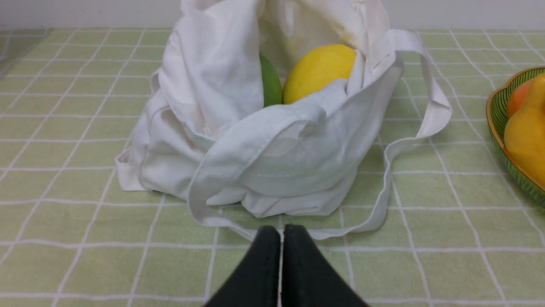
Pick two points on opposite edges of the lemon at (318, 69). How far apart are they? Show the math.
Actual size ≈ 6.6 cm
Opposite edges: (284, 84), (355, 53)
Apparent size = sqrt((355 - 284)^2 + (84 - 53)^2) = 77 px
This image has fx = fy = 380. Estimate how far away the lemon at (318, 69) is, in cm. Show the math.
Depth = focal length * actual size / apparent size = 380 * 6.6 / 77 = 32.6 cm
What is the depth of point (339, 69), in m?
0.321
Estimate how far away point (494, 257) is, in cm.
27.0
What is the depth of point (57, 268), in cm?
25.3
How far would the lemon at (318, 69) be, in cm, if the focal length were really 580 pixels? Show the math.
Depth = focal length * actual size / apparent size = 580 * 6.6 / 77 = 49.7 cm
